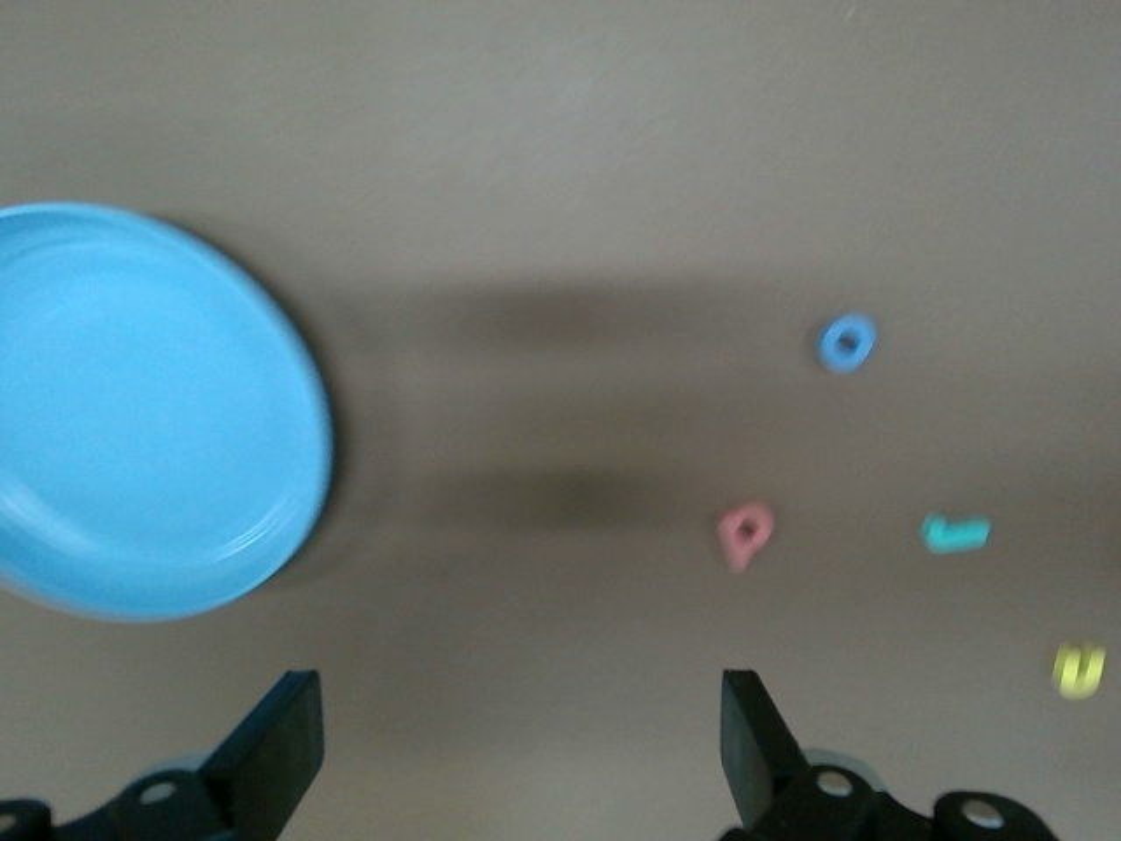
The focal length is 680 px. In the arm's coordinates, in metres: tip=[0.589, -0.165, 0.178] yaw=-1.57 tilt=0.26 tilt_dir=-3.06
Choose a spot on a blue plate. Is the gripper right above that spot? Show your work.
Blue plate: at (141, 414)
Where the gripper would land: (536, 424)
Error right in the image: about -0.191 m
Error up in the image: about 0.013 m
Image right, in the arm's axes = (cos(yaw), sin(yaw)) = (cos(-1.57), sin(-1.57)) = (0.001, -1.000)
Image up, in the arm's axes = (-sin(yaw), cos(yaw)) = (1.000, 0.001)
Move = error right * image right + error up * image up = -0.191 * (0.001, -1.000) + 0.013 * (1.000, 0.001) = (0.013, 0.191) m
Target = tip + move = (0.589, -0.165) + (0.013, 0.191) = (0.602, 0.026) m
Length of the move = sqrt(0.013^2 + 0.191^2) = 0.191 m
Lined up (within 0.02 m)? 0.191 >= 0.02, so no
